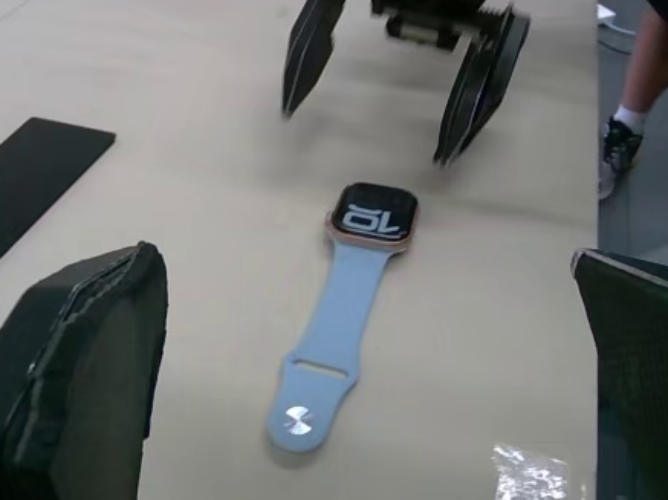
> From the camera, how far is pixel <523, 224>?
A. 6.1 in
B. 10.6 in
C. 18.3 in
B
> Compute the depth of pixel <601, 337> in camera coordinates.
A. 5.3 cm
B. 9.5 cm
B
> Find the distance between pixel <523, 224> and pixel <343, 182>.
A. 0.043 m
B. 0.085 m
B
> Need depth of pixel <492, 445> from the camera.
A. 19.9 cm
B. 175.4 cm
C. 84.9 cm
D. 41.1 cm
A
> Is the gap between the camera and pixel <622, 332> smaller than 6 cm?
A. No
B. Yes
A
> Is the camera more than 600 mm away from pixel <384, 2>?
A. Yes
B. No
B
